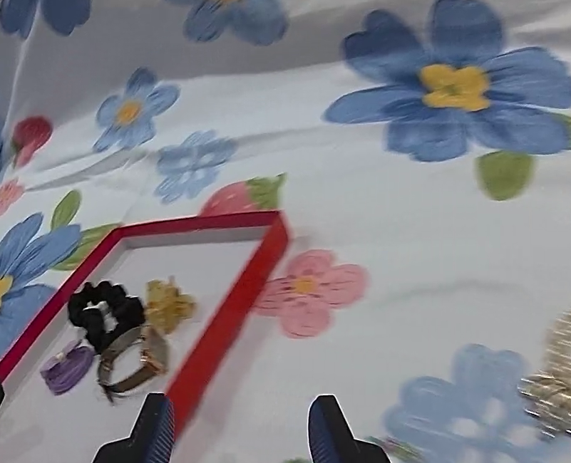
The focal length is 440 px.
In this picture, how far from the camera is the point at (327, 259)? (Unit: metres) 0.324 metres
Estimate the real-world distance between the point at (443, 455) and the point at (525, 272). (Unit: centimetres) 13.5 centimetres
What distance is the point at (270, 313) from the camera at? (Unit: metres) 0.302 metres
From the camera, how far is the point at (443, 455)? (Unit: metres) 0.187 metres
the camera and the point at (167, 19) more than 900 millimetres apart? No
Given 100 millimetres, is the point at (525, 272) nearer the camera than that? No
